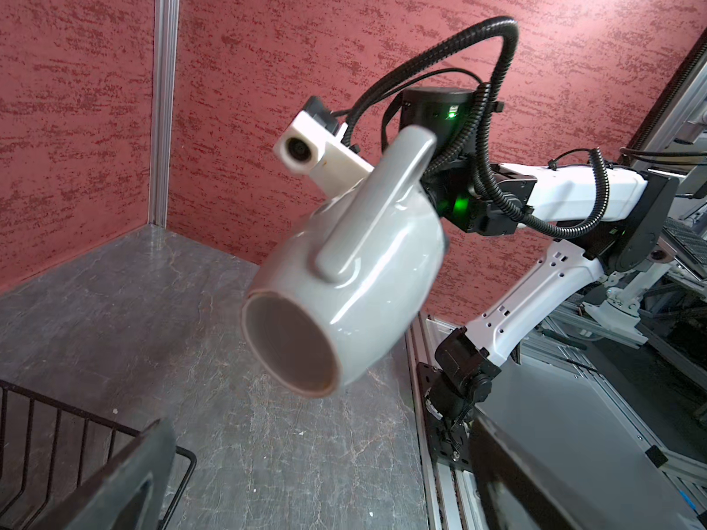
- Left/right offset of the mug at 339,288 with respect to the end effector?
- Right by 0.7 cm
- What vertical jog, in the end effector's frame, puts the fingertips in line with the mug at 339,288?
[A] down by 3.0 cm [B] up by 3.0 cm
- [B]
